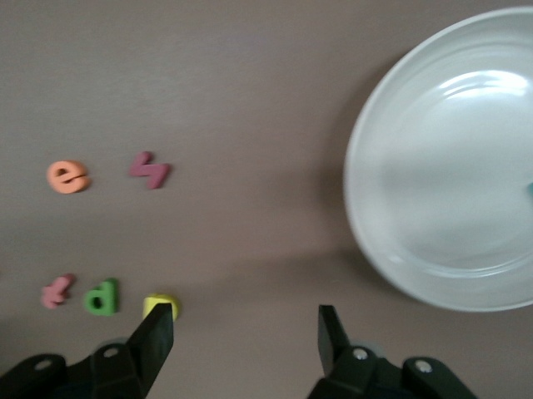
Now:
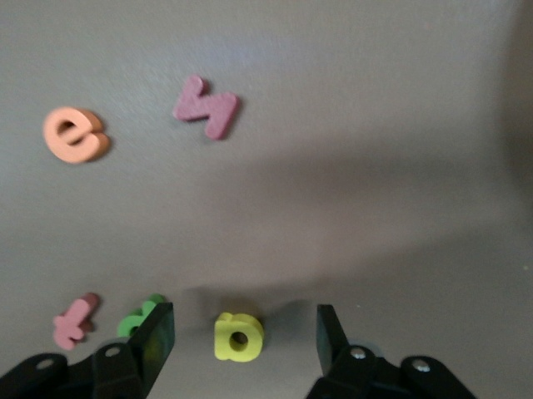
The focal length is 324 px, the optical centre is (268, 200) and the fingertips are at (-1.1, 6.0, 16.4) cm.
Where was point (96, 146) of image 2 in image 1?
[80, 184]
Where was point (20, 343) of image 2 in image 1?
[17, 302]
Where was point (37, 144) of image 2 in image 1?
[42, 179]
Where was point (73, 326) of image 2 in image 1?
[55, 294]
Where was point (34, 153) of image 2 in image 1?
[39, 184]
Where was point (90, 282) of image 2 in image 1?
[69, 266]
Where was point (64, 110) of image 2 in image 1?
[62, 163]
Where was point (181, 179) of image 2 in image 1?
[131, 209]
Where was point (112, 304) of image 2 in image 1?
[82, 282]
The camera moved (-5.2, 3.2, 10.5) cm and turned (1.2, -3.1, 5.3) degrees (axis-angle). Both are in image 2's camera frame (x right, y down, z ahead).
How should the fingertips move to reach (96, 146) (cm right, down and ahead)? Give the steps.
In image 1: (80, 184)
Lens distortion: small
Corrected for the turn = (80, 184) rotated by (-1.2, 3.1, -5.3) degrees = (102, 207)
Parallax in y = 207 − 146 = 61 px
Pixels from centre = 207 − 200 = 7 px
Depth = (focal length × move down − pixels from centre × move ahead) / parallax = (324 × 3.2 − 7 × 10.5) / 61 = (1036.8 − 73.5) / 61 = 963.3 / 61 = 15.8 cm
Right of the camera = (x − centre x) × depth / focal length = (96 − 268) × 15.8 / 324 = -8.4 cm
Down from the camera = (y − centre y) × depth / focal length = (146 − 200) × 15.8 / 324 = -2.6 cm
From the fingertips = (right, down, depth) − fingertips = (-8.4, -2.6, 15.8) − (-1.1, 6.0, 16.4) = (-7.3, -8.6, -0.6) cm
Between the fingers? no
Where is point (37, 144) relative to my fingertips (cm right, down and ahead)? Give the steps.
In image 1: (42, 179)
Lens distortion: small
Corrected for the turn = (42, 179) rotated by (-1.2, 3.1, -5.3) degrees = (67, 206)
Parallax in y = 206 − 144 = 62 px
Pixels from centre = 206 − 200 = 6 px
Depth = (focal length × move down − pixels from centre × move ahead) / parallax = (324 × 3.2 − 6 × 10.5) / 62 = (1036.8 − 63) / 62 = 973.8 / 62 = 15.7 cm
Right of the camera ≈ -11.3 cm
Down from the camera ≈ -2.8 cm
From the fingertips = (right, down, depth) − fingertips = (-11.3, -2.8, 15.7) − (-1.1, 6.0, 16.4) = (-10.2, -8.8, -0.7) cm
Between the fingers? no
